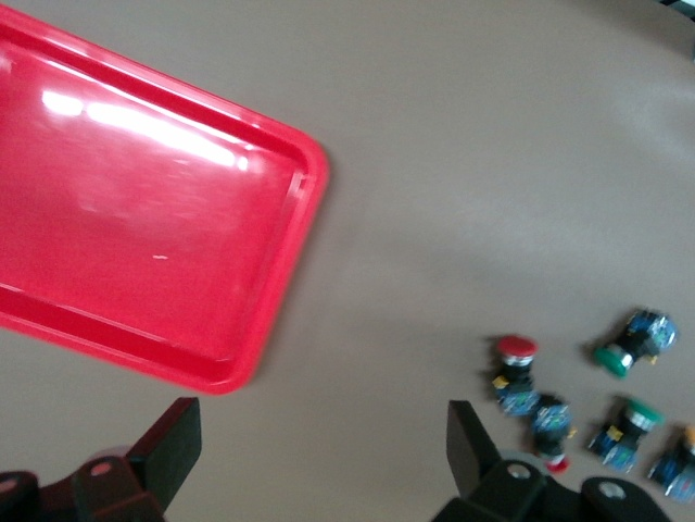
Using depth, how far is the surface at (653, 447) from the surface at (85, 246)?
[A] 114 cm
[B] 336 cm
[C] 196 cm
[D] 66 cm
D
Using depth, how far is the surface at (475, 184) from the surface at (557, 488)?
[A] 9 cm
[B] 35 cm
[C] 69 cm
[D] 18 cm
B
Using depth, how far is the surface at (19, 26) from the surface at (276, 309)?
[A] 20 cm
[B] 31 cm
B
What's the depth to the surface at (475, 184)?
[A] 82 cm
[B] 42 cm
B
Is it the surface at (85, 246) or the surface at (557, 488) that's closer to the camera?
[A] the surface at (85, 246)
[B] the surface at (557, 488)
B
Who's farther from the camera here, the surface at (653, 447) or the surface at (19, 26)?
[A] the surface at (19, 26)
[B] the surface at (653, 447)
B
